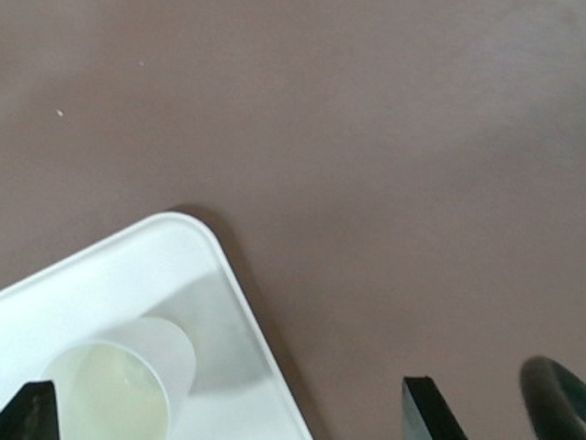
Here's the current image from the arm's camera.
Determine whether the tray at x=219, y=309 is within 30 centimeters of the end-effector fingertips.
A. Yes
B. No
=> A
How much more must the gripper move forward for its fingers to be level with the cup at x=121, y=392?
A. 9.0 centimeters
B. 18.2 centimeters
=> B
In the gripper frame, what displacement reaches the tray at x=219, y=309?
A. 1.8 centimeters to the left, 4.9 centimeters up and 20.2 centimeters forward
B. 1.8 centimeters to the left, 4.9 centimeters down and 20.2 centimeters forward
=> B
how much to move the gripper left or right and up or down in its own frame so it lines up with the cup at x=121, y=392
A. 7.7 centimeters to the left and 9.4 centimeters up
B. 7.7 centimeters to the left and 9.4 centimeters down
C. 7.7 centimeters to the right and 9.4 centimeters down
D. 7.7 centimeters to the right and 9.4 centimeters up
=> B
